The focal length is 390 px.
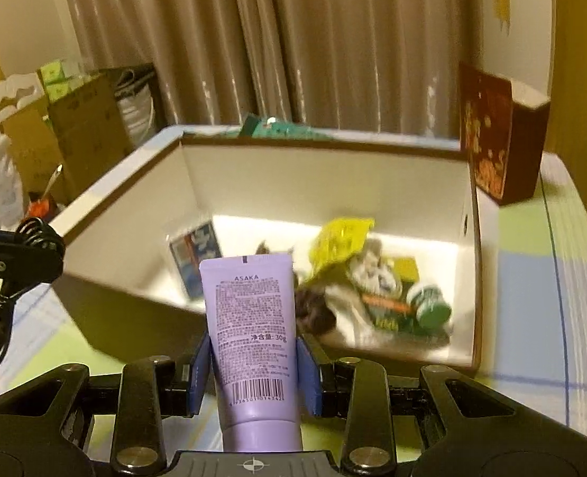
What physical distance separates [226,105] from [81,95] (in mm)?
621

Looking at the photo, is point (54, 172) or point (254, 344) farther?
point (54, 172)

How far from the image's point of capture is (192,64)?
151.0 cm

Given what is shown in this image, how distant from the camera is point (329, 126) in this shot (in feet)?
5.113

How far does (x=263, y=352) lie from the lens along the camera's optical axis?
0.121 metres

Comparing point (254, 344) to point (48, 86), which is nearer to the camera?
point (254, 344)

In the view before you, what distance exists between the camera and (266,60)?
140.0cm

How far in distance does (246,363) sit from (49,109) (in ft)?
4.043

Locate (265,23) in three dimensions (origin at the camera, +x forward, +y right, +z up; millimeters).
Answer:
(1292, -83, 784)

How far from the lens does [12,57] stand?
134.1cm

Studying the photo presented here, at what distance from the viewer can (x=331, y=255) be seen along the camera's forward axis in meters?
0.375

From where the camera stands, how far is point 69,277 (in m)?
0.271

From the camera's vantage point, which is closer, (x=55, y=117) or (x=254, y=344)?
(x=254, y=344)

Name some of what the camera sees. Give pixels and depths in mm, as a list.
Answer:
- purple tube (252,348): 121 mm

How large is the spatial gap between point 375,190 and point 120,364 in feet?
1.017

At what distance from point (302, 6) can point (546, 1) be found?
38.73 inches

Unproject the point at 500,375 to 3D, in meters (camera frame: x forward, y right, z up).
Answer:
(0.290, 0.178, -0.112)

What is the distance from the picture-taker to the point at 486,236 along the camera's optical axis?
42.9 cm
